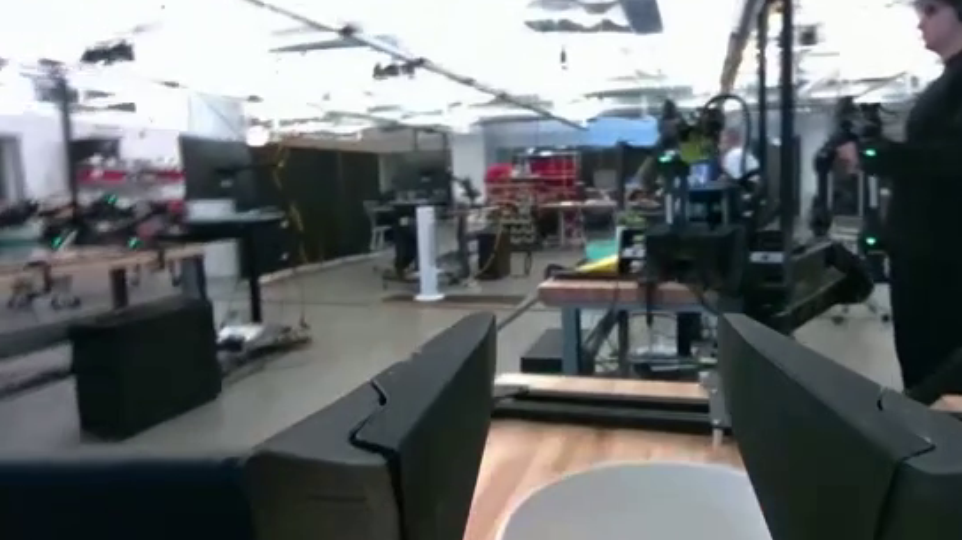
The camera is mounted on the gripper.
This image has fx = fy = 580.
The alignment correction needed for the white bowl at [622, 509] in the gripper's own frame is 18 mm to the right and 167 mm down.
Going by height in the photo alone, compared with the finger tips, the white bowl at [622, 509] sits lower.
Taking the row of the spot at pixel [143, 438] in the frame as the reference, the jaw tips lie above it.
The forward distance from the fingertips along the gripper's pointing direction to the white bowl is 126 mm.
